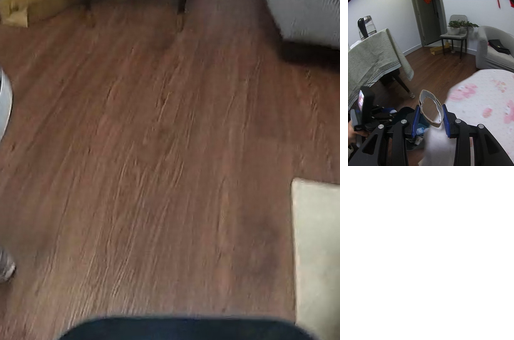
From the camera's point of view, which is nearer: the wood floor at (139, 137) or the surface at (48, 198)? The surface at (48, 198).
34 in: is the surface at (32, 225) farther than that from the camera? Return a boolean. False
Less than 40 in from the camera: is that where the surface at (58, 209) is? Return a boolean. True
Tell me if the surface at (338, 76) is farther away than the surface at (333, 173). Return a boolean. True
